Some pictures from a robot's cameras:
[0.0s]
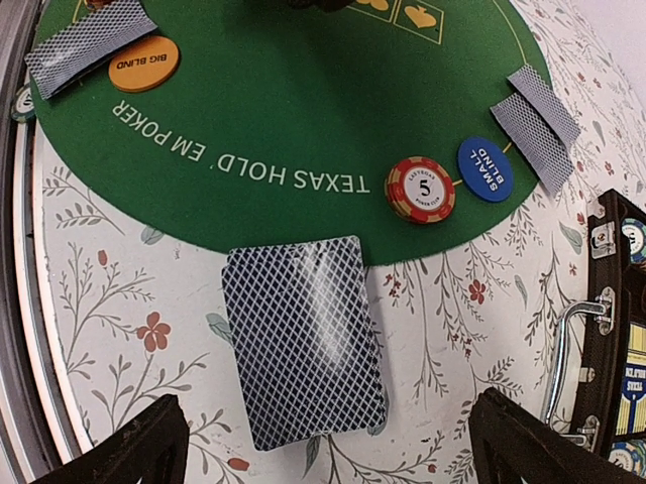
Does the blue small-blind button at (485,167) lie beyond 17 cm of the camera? Yes
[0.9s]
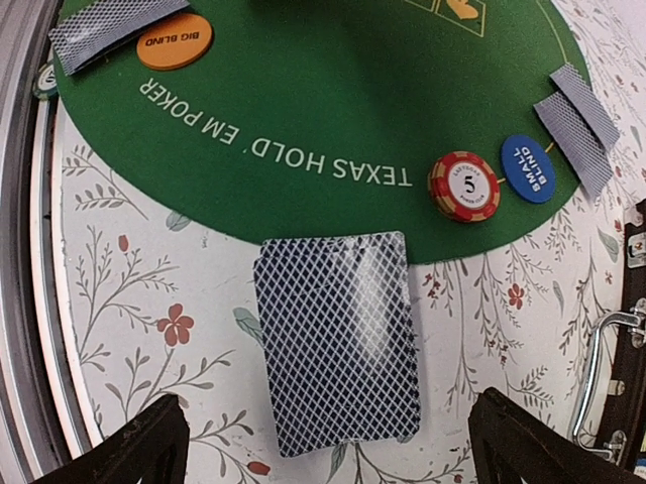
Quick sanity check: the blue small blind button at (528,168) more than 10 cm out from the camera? Yes
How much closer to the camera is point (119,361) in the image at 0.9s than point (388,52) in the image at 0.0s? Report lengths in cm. 8.8
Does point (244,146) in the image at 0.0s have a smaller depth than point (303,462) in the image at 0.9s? No
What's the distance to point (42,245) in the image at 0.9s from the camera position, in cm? 16.0
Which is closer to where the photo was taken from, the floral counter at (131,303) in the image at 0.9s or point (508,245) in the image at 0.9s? floral counter at (131,303) in the image at 0.9s
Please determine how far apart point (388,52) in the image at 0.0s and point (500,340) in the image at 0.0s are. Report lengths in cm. 21.5
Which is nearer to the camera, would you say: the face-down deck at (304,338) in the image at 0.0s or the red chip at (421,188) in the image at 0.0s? face-down deck
